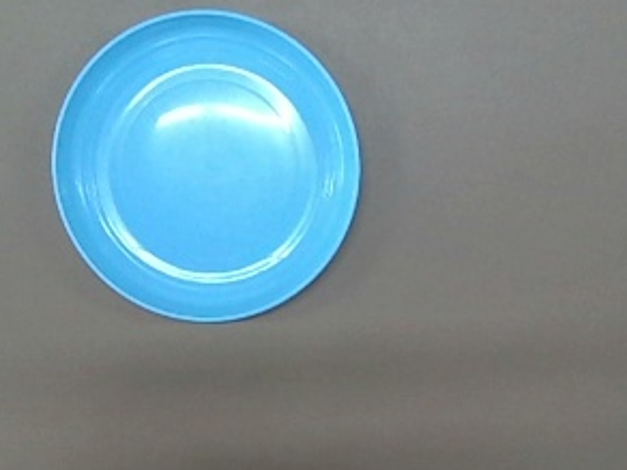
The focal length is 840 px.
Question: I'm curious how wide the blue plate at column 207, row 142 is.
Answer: roughly 19.7 centimeters

